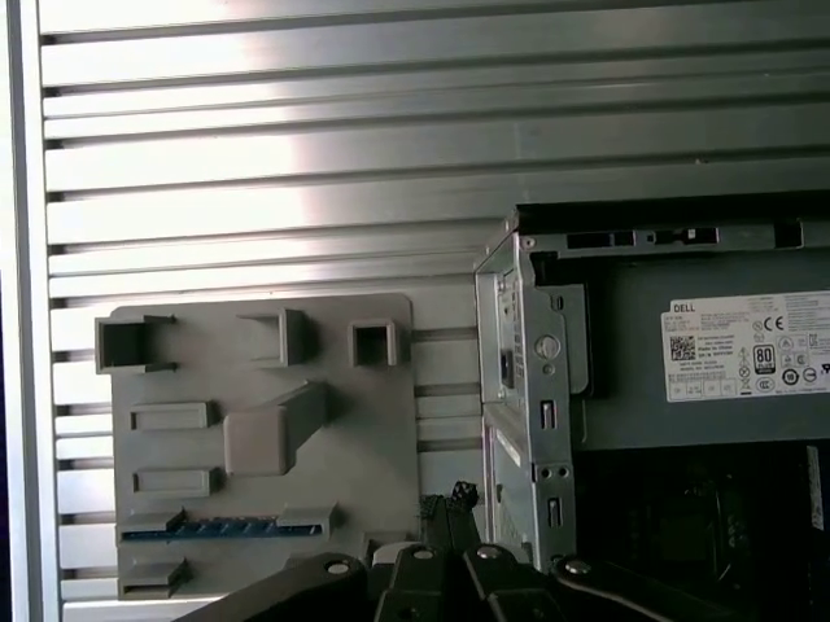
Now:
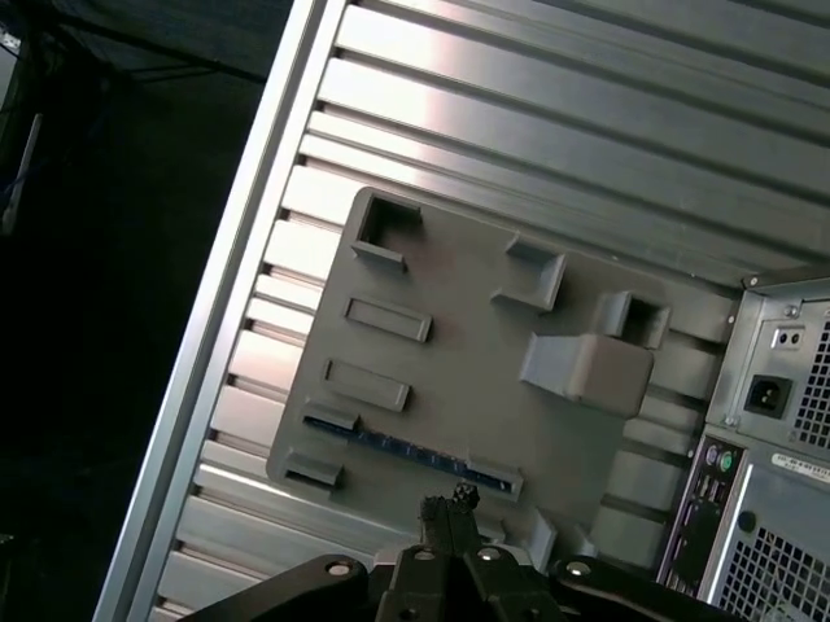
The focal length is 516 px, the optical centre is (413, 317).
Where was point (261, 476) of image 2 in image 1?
[115, 595]
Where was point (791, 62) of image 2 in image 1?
[448, 57]
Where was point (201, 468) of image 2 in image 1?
[65, 607]
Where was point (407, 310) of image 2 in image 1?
[183, 404]
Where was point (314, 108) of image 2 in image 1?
[50, 253]
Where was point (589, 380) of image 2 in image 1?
[230, 456]
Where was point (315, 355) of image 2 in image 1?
[124, 472]
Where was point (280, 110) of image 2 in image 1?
[22, 267]
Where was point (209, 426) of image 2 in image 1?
[60, 568]
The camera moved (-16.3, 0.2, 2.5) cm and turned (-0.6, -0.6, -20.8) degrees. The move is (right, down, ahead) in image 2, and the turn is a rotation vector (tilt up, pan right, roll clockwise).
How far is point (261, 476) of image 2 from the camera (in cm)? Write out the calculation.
Match in image 1: (115, 595)
Lens distortion: small
Without the rotation = (115, 595) rotated by (0.6, 0.6, 20.8) degrees = (46, 465)
Parallax in x = 46 − 261 = -215 px
Pixels from centre = 46 − 413 = -367 px
Depth = (focal length × move right − pixels from centre × move ahead) / parallax = (516 × (-16.3) − (-367) × 2.5) / (-215) = (-8410.8 − (-917.5)) / (-215) = -7493.3 / (-215) = 34.9 cm
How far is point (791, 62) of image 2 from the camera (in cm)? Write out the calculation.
Match in image 1: (448, 57)
Lens distortion: small
Without the rotation = (448, 57) rotated by (0.6, 0.6, 20.8) degrees = (545, 80)
Parallax in x = 545 − 791 = -246 px
Pixels from centre = 545 − 413 = 132 px
Depth = (focal length × move right − pixels from centre × move ahead) / parallax = (516 × (-16.3) − 132 × 2.5) / (-246) = (-8410.8 − 330) / (-246) = -8740.8 / (-246) = 35.5 cm
